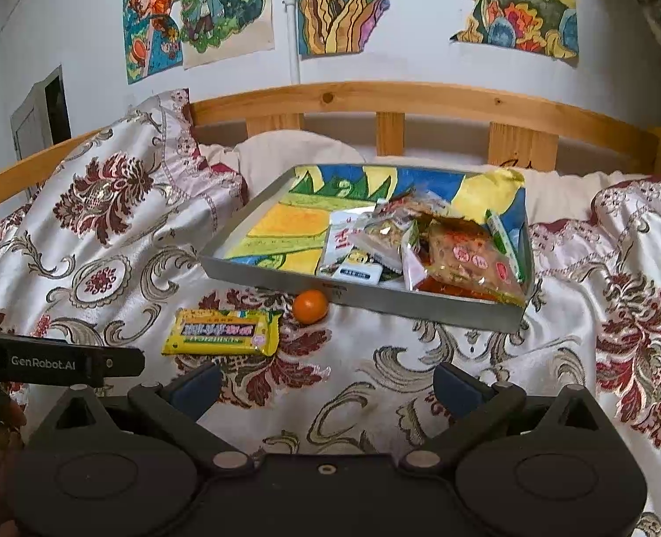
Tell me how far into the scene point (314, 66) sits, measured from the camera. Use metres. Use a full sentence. The image puts point (314, 66) at a depth of 0.554 meters.
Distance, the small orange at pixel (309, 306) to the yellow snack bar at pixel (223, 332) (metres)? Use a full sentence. The straight-line distance between the small orange at pixel (309, 306) and the yellow snack bar at pixel (223, 332) is 0.081 meters.
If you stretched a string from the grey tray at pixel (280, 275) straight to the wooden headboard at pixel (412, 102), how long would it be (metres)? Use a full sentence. The grey tray at pixel (280, 275) and the wooden headboard at pixel (412, 102) are 0.362 meters apart.
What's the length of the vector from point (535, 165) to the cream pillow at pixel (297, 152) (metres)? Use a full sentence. A straight line from point (535, 165) to the cream pillow at pixel (297, 152) would be 0.404 meters long.
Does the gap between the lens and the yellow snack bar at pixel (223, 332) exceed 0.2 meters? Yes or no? Yes
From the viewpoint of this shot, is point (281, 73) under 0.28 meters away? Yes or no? No
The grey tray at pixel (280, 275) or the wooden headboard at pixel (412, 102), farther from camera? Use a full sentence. Measured from the camera, the farther of the grey tray at pixel (280, 275) and the wooden headboard at pixel (412, 102) is the wooden headboard.
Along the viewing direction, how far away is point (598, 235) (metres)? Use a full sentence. From the lens, point (598, 235) is about 0.292 meters away.
